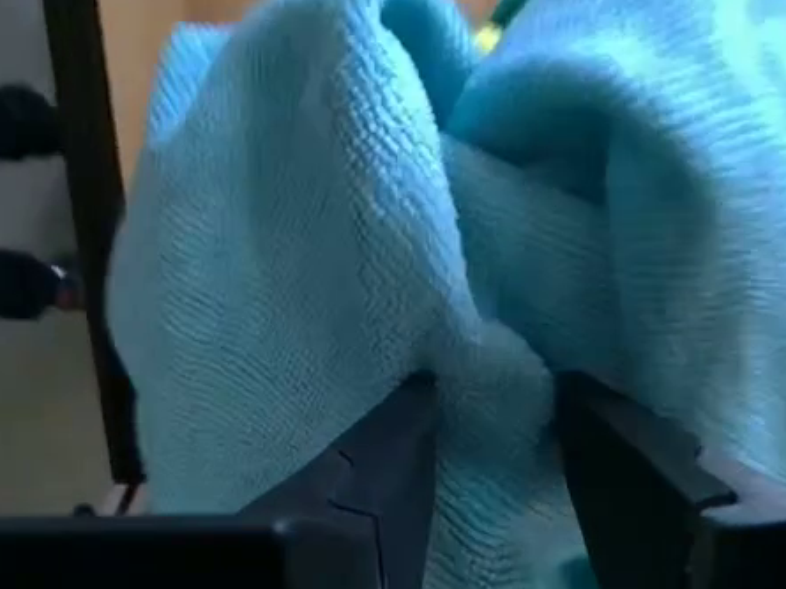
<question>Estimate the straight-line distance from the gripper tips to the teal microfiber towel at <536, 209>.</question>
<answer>The fingertips are 36 mm from the teal microfiber towel at <536, 209>.</answer>
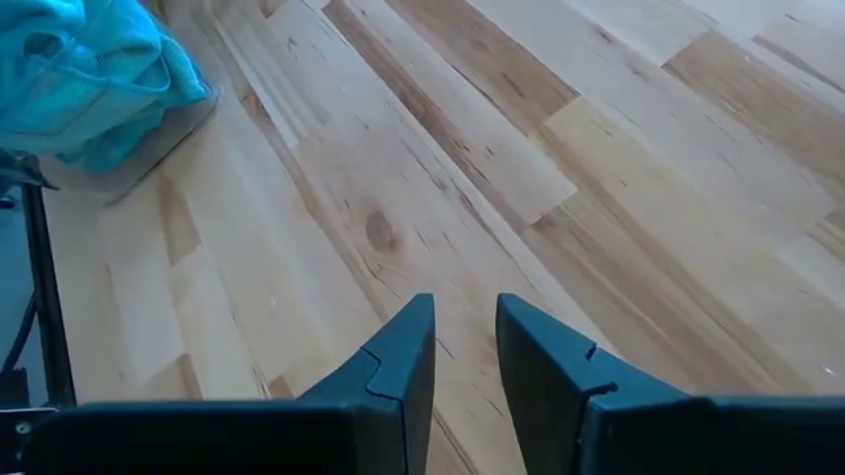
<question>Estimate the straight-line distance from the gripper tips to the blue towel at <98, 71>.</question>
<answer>The fingertips are 332 mm from the blue towel at <98, 71>.</answer>
